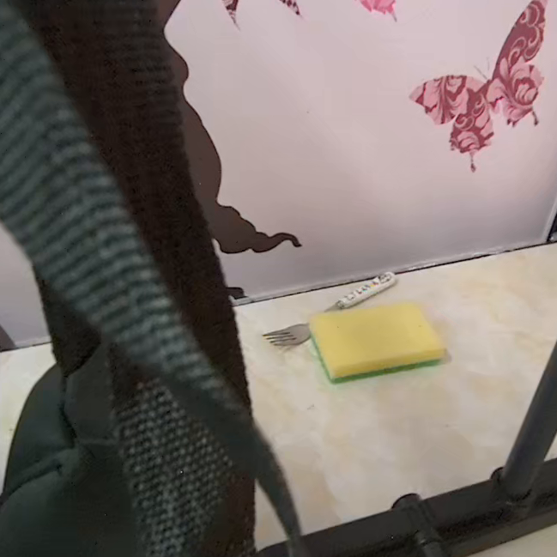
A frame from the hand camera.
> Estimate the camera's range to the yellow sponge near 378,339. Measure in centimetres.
Roughly 55 centimetres.
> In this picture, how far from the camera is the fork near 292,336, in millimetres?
Its depth is about 573 millimetres.
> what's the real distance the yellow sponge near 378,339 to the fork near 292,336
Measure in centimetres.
approx 9 centimetres
